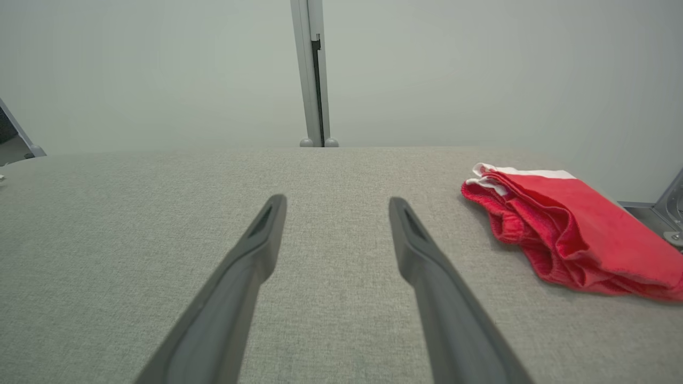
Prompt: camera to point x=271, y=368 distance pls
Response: About 0.172 m

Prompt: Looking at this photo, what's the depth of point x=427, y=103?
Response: About 0.642 m

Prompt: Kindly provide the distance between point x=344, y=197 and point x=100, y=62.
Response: About 0.812 m

